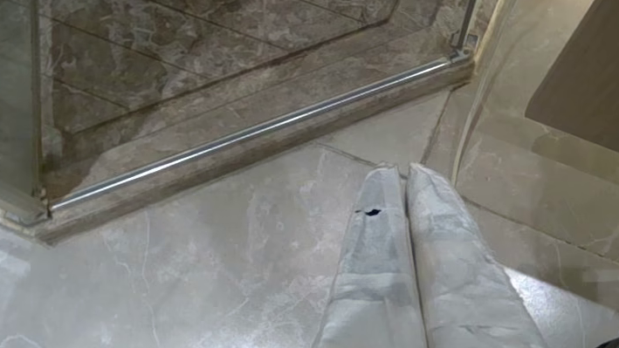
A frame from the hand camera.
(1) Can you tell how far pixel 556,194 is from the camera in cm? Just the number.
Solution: 67.5
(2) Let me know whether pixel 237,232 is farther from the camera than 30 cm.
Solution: Yes.
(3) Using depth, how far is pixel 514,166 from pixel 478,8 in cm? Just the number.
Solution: 21.9
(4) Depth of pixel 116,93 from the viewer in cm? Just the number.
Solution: 73.8
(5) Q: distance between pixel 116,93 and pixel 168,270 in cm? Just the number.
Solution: 23.8
